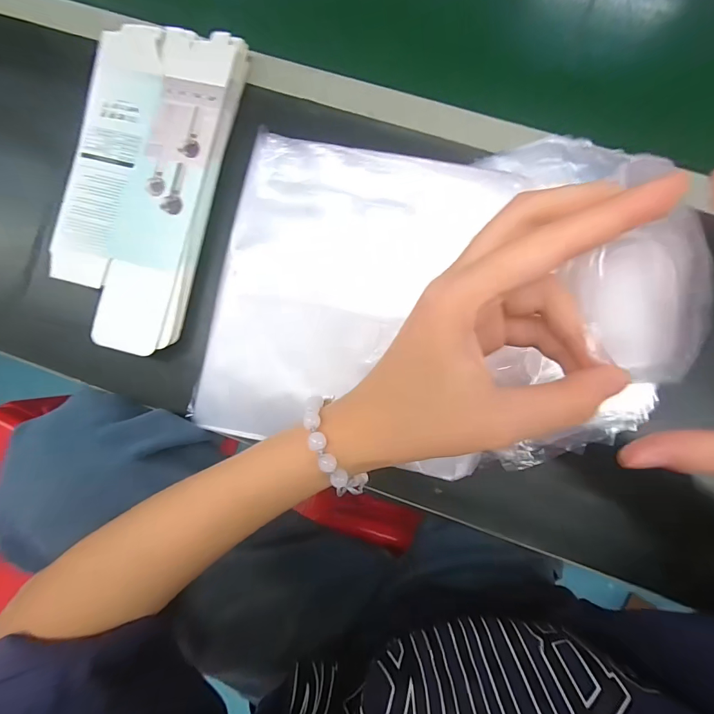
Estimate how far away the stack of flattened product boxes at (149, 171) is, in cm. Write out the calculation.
Edge pixels: (179, 29), (103, 346)
Physical size ≈ 27.9 cm
Size in pixels = √((179 − 103)² + (346 − 29)²) = 326 px
Focal length ≈ 370 px
Depth = focal length × physical size / size in pixels = 370 × 27.9 / 326 = 31.7 cm
